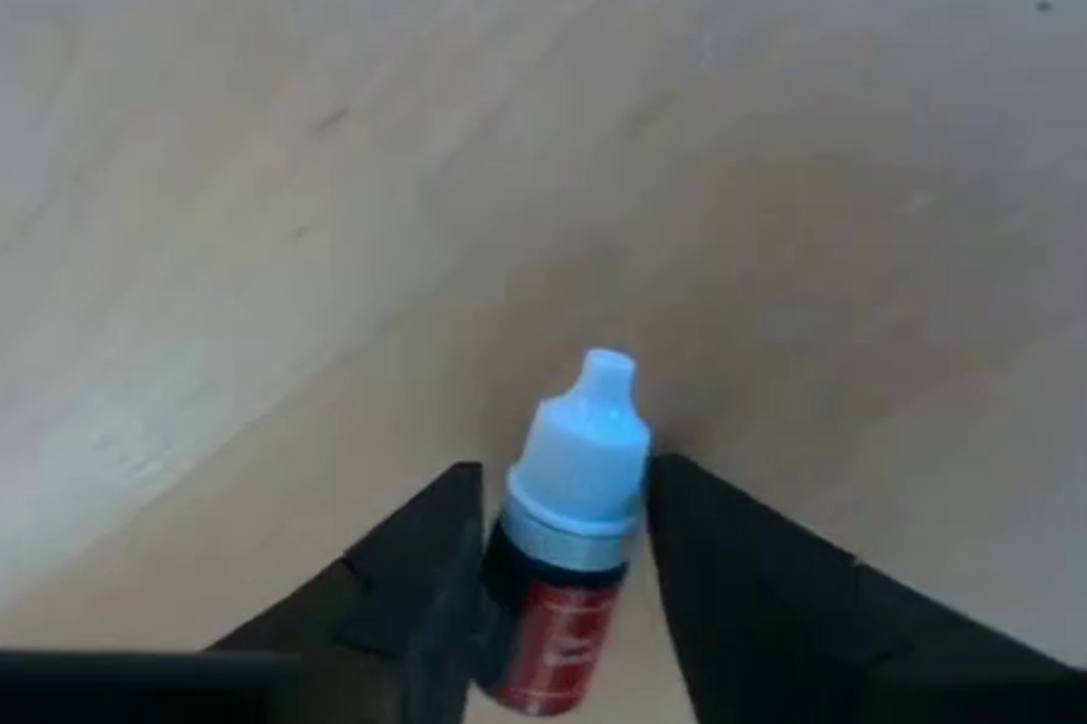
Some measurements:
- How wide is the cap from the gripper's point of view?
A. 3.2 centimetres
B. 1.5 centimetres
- B.
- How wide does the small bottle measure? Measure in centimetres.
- 1.6 centimetres
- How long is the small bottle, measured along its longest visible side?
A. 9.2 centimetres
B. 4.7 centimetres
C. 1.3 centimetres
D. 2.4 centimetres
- B.
